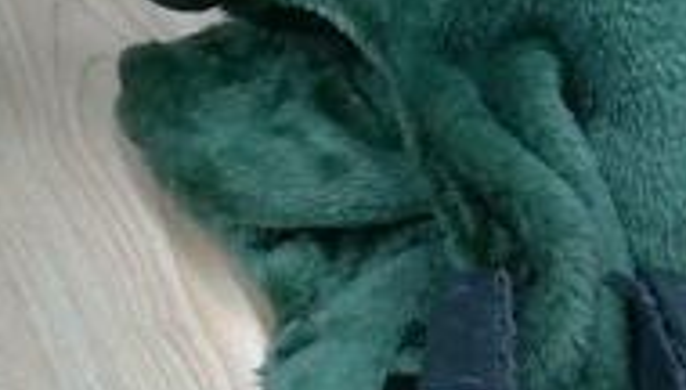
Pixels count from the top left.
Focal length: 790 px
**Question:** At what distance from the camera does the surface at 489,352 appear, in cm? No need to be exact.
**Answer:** 8 centimeters

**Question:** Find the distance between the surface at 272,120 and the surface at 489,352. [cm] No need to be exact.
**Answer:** 10 centimeters

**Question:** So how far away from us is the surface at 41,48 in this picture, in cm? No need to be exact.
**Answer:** 24 centimeters

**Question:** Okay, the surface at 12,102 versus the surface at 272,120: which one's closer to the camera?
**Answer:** the surface at 272,120

